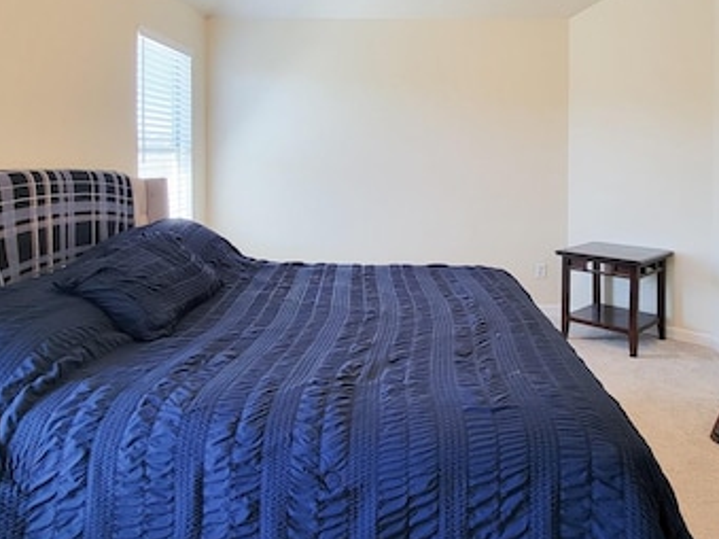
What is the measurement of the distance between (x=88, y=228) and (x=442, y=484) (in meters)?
2.03

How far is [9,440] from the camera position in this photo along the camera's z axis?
1.52 metres

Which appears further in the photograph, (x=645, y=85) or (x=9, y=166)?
(x=645, y=85)

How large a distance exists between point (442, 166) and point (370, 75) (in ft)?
3.04

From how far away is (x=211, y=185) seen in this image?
15.6 ft

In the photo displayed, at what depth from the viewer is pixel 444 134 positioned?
4517 mm

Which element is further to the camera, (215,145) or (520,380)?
(215,145)

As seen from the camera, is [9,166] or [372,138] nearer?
[9,166]

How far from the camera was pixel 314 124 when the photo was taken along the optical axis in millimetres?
4574

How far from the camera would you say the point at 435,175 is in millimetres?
4594

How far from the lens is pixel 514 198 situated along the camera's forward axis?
4563 mm

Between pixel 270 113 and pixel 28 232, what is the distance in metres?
2.57

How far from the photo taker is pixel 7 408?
5.08 feet

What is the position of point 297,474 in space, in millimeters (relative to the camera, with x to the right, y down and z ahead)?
(-127, 443, 1434)

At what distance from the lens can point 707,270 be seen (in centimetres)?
370

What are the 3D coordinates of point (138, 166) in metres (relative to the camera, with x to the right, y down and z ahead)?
(-1.29, -0.64, 3.59)

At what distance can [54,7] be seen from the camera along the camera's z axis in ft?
8.46

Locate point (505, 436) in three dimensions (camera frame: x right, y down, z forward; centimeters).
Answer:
(34, 37, 140)

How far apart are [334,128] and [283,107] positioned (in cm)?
43

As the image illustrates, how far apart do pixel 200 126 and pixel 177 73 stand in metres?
0.52

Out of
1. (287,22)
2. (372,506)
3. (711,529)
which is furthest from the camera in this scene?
(287,22)

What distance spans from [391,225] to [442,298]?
7.34 ft

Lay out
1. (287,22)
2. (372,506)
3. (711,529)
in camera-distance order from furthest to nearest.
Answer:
1. (287,22)
2. (711,529)
3. (372,506)
